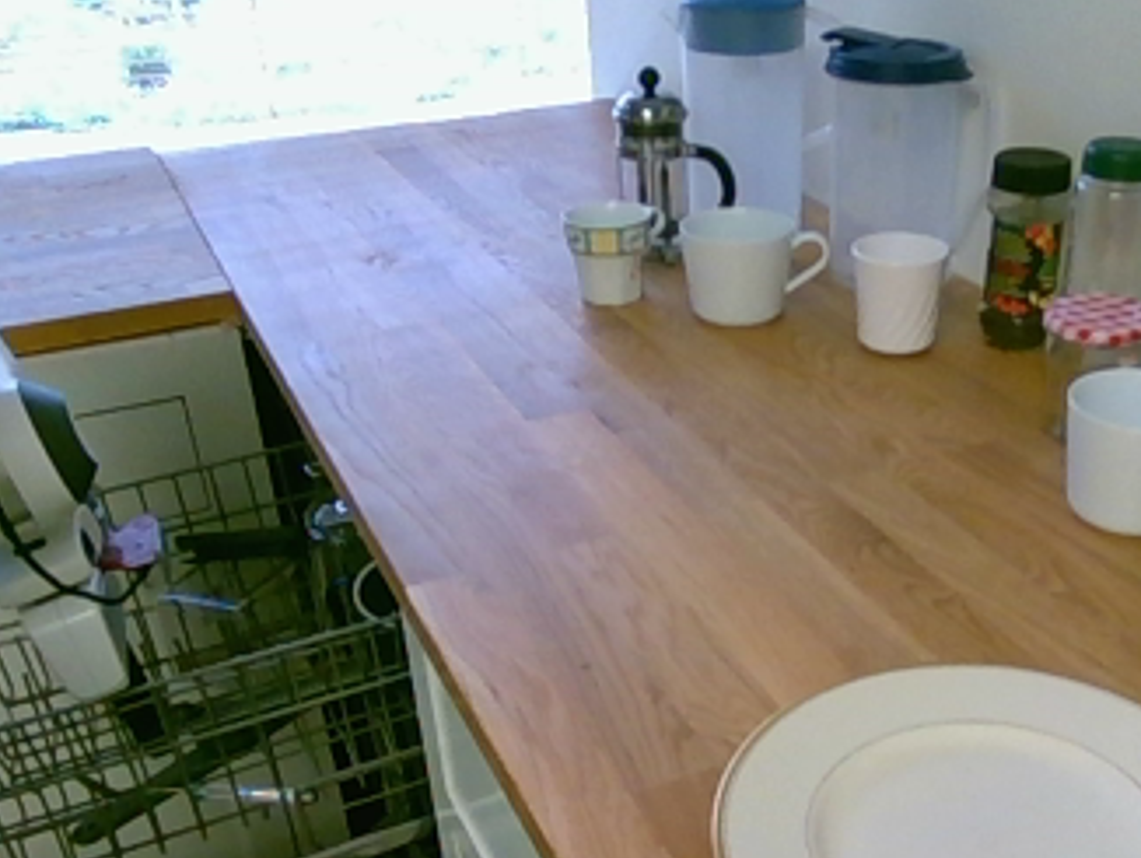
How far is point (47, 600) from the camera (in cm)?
91.2
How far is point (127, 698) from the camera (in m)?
1.022
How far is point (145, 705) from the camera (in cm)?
103.2
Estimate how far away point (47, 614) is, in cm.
90.9
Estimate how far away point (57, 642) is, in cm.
91.3
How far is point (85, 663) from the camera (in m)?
0.924
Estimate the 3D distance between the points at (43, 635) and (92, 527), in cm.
9.2
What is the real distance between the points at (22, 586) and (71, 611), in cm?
3.4
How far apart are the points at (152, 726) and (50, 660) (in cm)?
14.3
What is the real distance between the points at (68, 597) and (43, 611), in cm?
1.8
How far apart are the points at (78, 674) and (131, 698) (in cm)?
10.3
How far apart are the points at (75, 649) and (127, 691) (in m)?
0.108
